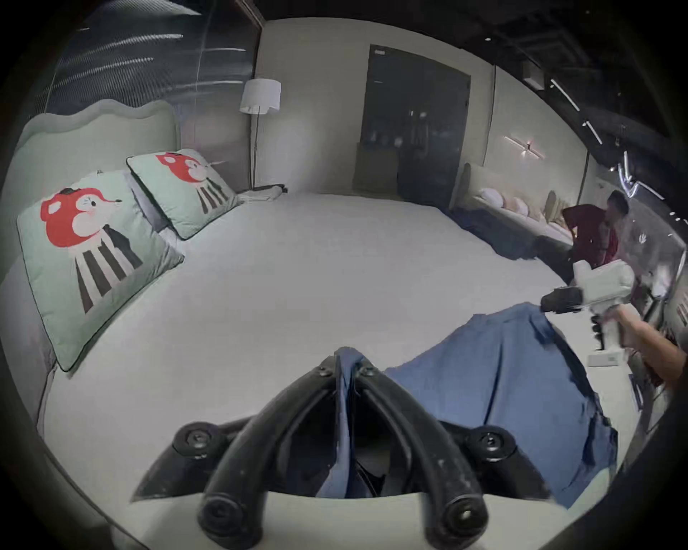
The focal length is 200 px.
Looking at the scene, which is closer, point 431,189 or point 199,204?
point 199,204

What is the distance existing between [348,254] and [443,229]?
484 millimetres

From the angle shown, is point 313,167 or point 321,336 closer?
point 321,336

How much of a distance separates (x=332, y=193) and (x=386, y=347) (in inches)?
97.84

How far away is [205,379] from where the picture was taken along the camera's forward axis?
0.205m

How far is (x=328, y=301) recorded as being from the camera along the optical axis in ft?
1.169

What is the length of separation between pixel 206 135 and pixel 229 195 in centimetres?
108.3

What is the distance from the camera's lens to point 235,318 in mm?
298

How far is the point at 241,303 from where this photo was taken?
32.8cm

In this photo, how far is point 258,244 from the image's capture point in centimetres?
51.3

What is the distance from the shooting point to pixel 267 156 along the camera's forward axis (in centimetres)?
208.7

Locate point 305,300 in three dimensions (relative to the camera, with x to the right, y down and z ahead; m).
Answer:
(-0.068, 0.043, 0.353)

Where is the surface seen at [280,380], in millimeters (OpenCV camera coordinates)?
(-80, 131, 226)

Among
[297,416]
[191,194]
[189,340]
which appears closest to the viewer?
[297,416]

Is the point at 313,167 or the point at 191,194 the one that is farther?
the point at 313,167

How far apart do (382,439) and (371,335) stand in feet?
0.788

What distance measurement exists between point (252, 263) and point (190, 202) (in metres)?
0.391

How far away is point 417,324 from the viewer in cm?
32.4

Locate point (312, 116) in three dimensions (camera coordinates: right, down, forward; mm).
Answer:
(-373, -1876, 1904)

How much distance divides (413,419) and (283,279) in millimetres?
371

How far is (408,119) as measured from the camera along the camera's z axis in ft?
6.551

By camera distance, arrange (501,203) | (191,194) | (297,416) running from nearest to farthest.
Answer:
(297,416)
(191,194)
(501,203)

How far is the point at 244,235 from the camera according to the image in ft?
1.817
